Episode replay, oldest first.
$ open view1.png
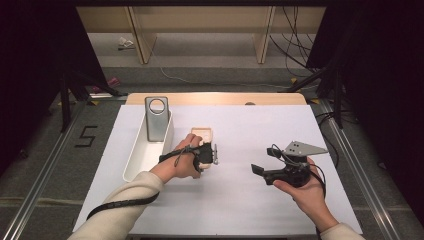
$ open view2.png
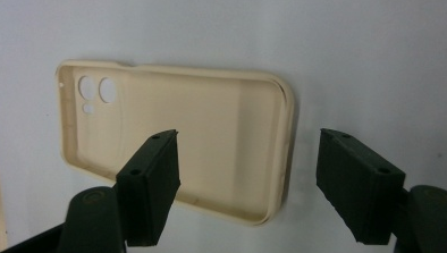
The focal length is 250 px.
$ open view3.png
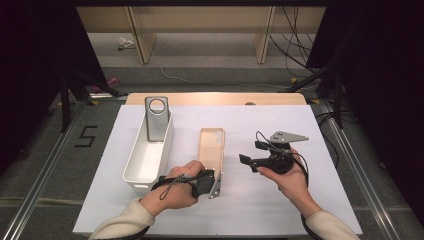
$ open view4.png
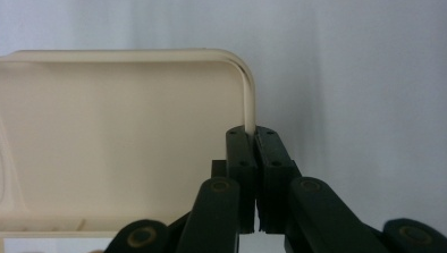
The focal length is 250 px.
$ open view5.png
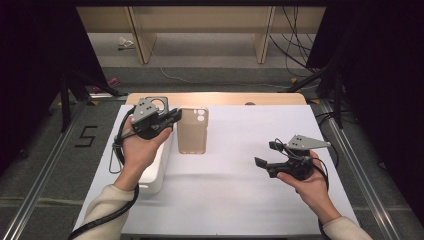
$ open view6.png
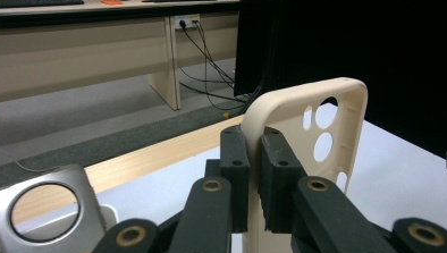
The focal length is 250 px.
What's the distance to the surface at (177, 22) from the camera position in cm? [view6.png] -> 153.0 cm
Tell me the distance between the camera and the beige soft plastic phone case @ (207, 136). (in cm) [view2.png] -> 15.0 cm
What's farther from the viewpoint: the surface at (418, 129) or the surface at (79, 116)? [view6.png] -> the surface at (79, 116)
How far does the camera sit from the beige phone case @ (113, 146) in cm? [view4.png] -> 13.5 cm
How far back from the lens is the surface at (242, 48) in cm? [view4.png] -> 16.2 cm
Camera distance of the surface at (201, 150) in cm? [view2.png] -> 15.3 cm
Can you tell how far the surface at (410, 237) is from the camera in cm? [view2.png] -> 5.7 cm
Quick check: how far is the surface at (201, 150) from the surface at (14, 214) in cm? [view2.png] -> 25.4 cm
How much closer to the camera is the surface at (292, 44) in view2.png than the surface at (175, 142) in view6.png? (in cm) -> 40.5 cm
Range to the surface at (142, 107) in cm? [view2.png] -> 16.7 cm
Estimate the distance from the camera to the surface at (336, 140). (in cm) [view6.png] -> 20.2 cm
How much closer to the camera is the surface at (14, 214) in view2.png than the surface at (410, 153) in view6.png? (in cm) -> 19.7 cm
